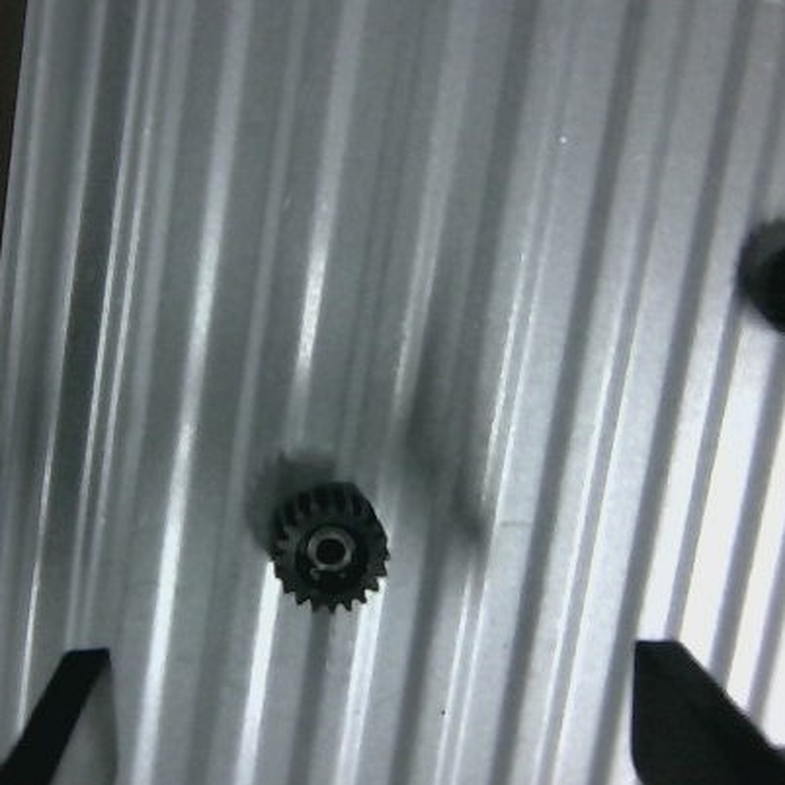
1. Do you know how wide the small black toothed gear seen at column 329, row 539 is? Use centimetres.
Probably around 2.1 cm.
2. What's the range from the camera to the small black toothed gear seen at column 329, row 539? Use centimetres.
16.8 cm or so.
